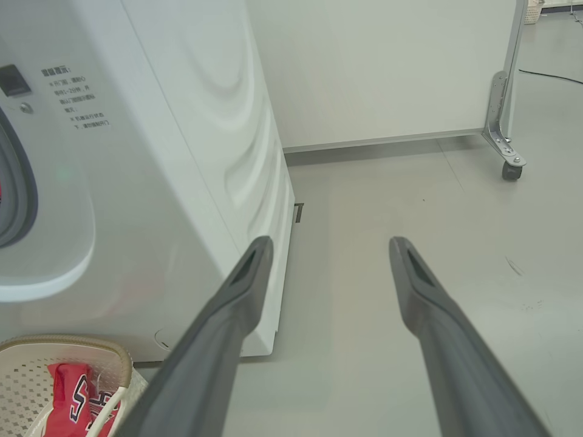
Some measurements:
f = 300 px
lens-to-surface at (274,184) distance (inches):
22.3
range to the surface at (334,64) (inches):
26.7
the surface at (198,193) range from camera (inches):
11.3
distance camera to the surface at (237,56) (inches):
16.4
the surface at (255,199) camera distance (inches):
17.3
